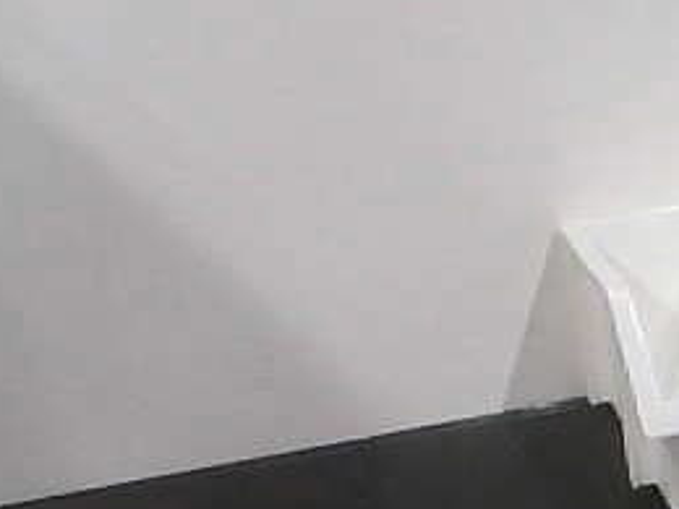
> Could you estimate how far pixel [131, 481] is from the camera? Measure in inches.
Roughly 31.8 inches
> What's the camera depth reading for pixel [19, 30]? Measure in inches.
Roughly 29.9 inches
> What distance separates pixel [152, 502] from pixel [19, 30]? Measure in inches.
Roughly 10.9 inches
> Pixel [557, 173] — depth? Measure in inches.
Roughly 30.2 inches
